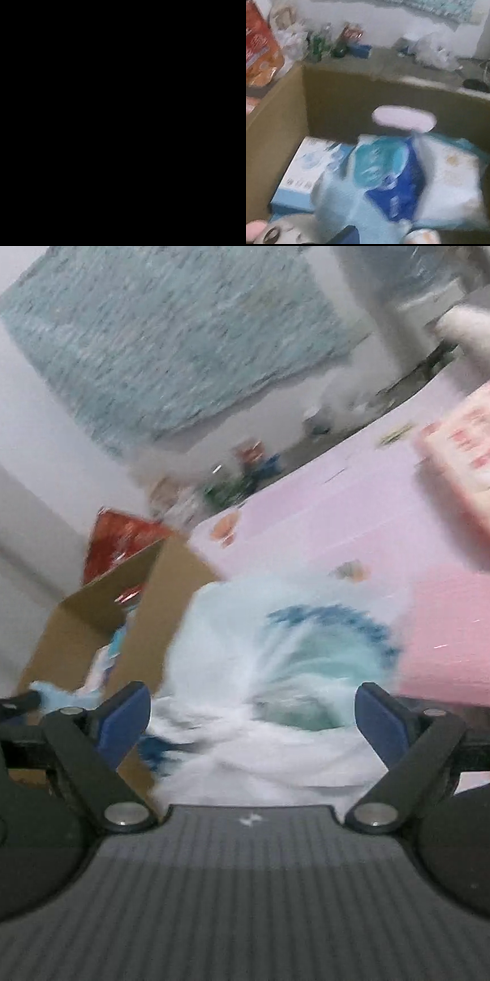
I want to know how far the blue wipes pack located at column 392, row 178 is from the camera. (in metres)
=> 0.285 m
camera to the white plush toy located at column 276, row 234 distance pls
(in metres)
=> 0.214 m
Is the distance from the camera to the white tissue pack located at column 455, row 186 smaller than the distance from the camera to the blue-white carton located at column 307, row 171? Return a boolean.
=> true
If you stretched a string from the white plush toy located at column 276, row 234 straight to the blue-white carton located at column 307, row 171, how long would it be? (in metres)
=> 0.122 m
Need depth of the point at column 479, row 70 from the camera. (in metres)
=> 1.612 m
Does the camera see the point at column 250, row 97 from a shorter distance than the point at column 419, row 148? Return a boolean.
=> false
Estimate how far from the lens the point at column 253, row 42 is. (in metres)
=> 1.221 m
